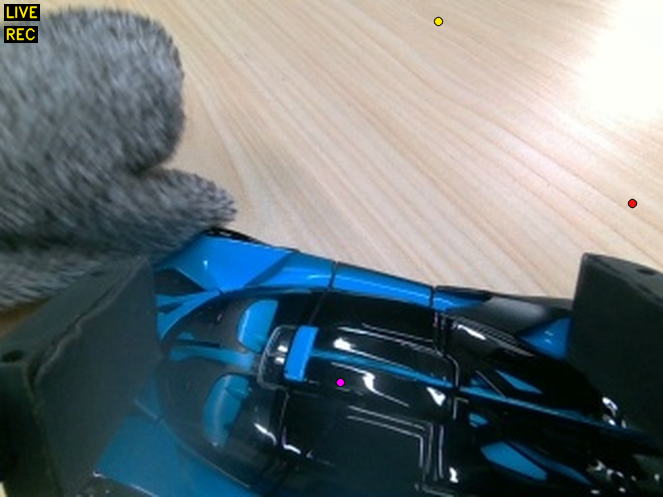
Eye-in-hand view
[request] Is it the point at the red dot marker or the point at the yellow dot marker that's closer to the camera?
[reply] the point at the red dot marker
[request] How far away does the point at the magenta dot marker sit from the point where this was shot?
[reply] 8.1cm
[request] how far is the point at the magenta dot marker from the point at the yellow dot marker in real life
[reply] 23.0cm
